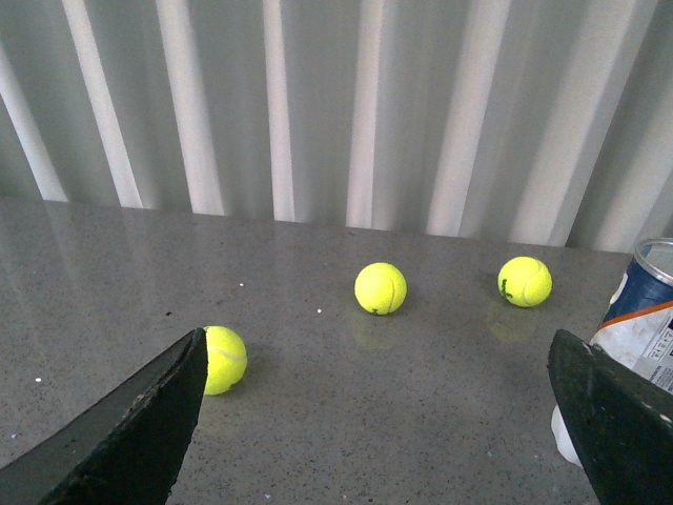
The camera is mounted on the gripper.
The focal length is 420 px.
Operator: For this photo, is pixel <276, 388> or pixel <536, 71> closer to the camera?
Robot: Pixel <276, 388> is closer to the camera.
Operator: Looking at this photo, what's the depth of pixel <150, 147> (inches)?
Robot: Pixel <150, 147> sits about 30.4 inches away.
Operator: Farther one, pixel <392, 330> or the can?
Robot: The more distant is pixel <392, 330>.
